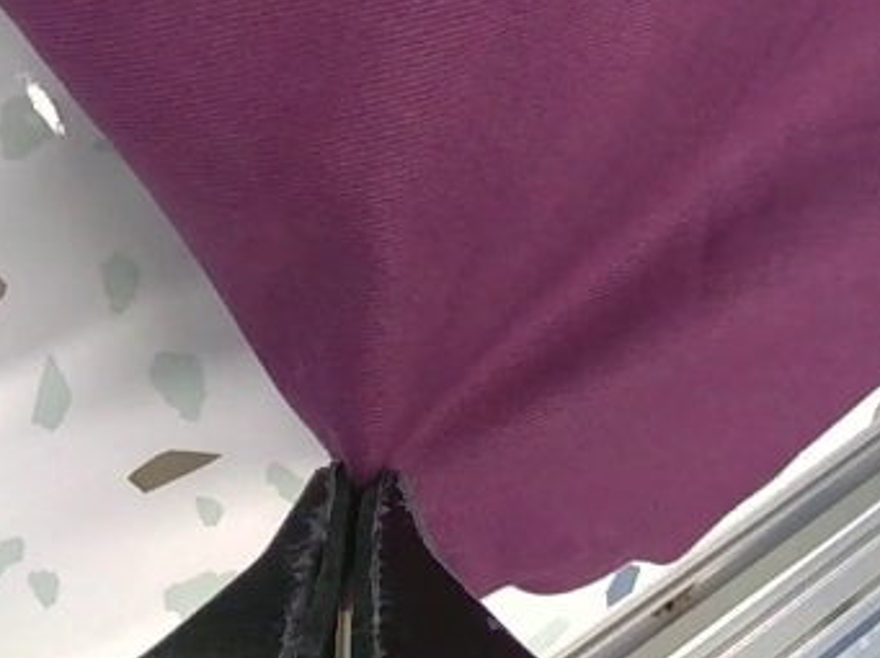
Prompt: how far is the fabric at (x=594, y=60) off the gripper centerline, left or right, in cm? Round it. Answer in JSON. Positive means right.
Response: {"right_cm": 4}

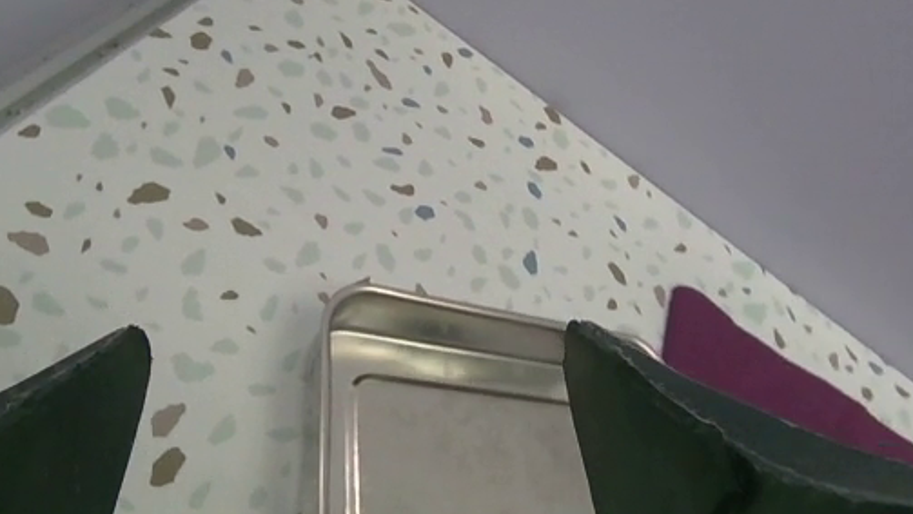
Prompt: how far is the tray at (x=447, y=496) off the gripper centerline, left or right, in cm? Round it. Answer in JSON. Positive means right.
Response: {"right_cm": 4}

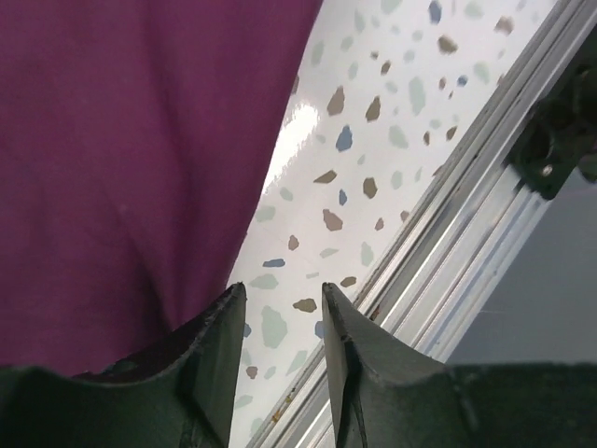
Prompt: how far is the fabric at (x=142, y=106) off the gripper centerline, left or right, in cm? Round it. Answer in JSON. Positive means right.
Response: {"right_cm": -6}

